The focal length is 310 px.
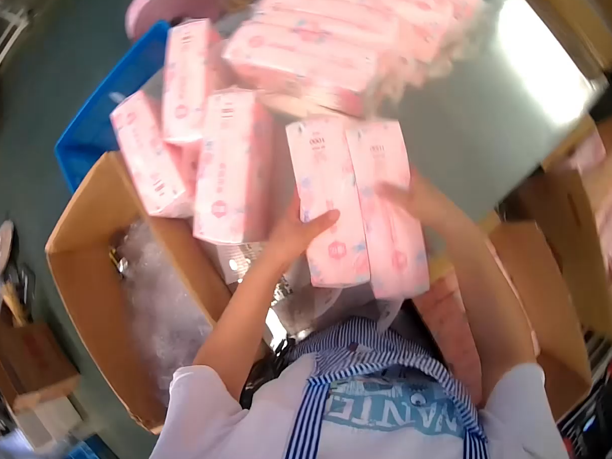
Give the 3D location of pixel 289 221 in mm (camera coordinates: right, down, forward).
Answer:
(-24, -11, 448)

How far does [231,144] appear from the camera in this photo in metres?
0.470

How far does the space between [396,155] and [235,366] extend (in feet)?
1.218

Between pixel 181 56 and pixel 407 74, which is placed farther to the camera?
pixel 407 74

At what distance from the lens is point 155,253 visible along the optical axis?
2.647 feet

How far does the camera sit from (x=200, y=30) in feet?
1.551

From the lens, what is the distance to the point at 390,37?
43.6cm

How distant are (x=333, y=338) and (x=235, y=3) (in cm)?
75.8

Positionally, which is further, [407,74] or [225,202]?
[407,74]

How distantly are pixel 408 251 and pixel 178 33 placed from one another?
574 millimetres

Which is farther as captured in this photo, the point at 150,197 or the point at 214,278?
the point at 214,278

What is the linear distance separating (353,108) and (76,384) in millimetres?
2587

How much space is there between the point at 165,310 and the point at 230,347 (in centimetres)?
47.5

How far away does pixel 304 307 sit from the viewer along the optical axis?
0.582m

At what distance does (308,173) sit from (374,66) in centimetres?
21.1

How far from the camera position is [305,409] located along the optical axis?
245 mm

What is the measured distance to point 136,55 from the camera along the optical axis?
967 mm

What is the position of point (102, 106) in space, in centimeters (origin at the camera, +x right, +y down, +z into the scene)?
(-85.8, -52.2, 103.4)

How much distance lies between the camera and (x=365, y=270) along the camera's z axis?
44.1cm

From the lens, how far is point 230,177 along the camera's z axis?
0.473 metres

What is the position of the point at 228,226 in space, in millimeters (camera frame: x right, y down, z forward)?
(-119, -5, 469)
